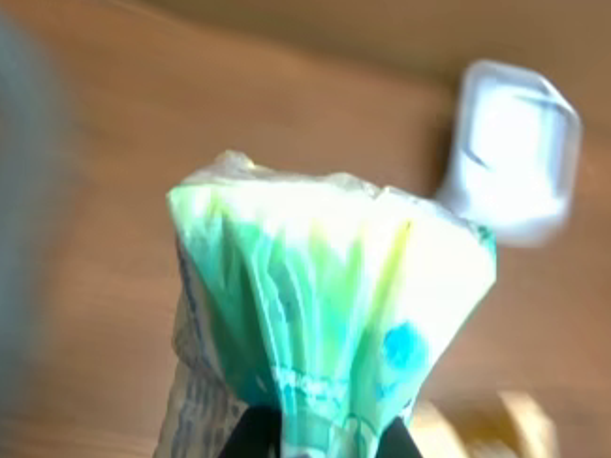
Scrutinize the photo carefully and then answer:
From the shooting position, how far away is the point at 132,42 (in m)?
0.563

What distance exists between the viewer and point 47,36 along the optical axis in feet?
1.795

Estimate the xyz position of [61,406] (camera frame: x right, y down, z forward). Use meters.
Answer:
(-0.175, 0.128, 0.442)

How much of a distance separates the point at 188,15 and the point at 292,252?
55.1cm

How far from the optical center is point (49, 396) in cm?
44.3

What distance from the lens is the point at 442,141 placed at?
596 mm

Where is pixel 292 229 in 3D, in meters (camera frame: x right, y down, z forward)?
(-0.002, 0.000, 0.090)

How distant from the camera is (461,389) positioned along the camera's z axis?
1.670 ft

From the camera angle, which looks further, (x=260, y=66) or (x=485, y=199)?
(x=260, y=66)

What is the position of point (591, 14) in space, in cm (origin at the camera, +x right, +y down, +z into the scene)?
(24.4, -18.3, 51.0)

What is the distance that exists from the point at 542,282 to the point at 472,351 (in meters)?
0.103

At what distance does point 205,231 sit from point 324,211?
18mm

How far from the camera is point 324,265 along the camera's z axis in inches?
3.47

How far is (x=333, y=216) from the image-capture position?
91 millimetres

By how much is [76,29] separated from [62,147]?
12.2 centimetres

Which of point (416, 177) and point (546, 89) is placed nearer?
point (546, 89)

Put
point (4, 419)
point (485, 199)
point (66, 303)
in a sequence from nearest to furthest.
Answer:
point (4, 419) → point (66, 303) → point (485, 199)

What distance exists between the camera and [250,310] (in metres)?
0.088

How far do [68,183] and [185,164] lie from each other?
0.096m

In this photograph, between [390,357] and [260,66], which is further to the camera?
[260,66]

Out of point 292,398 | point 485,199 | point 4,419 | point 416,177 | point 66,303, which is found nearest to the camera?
point 292,398

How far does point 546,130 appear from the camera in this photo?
1.728ft
